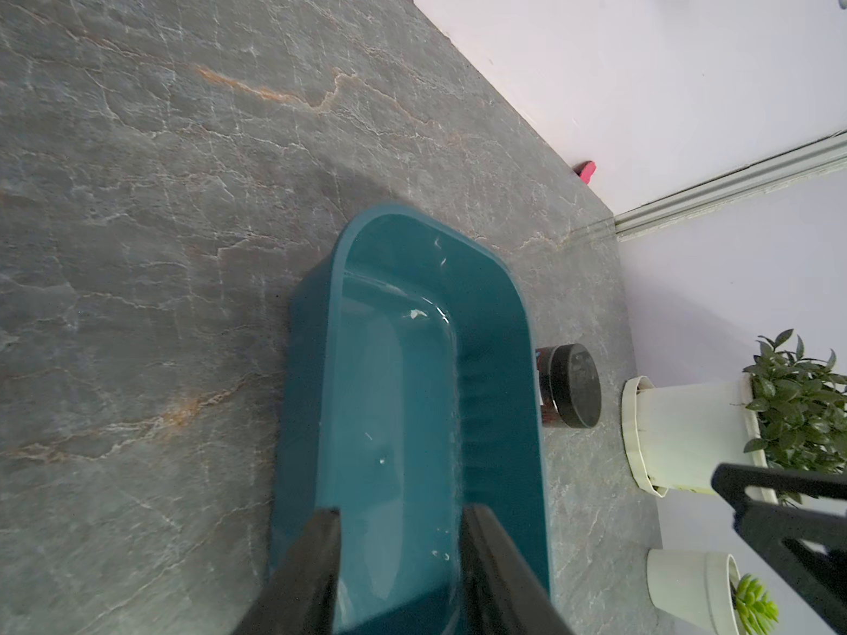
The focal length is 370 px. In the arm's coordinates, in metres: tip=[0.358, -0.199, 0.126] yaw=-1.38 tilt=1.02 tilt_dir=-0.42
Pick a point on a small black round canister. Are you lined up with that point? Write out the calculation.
Small black round canister: pixel (568, 374)
Going straight down, the gripper lands at: (234, 488)
Error right in the picture ≈ 0.238 m
Error up in the picture ≈ 0.068 m
Picture right, in the arm's axes = (cos(yaw), sin(yaw)) = (cos(-1.38), sin(-1.38)) = (0.190, -0.982)
Picture up, in the arm's axes = (-sin(yaw), cos(yaw)) = (0.982, 0.190)
Move = error right * picture right + error up * picture up = 0.238 * (0.190, -0.982) + 0.068 * (0.982, 0.190) = (0.112, -0.221) m
New position = tip + move = (0.358, -0.199) + (0.112, -0.221) = (0.470, -0.420) m
Length of the move = sqrt(0.112^2 + (-0.221)^2) = 0.248 m
Lined up (within 0.02 m)? 0.248 >= 0.02, so no
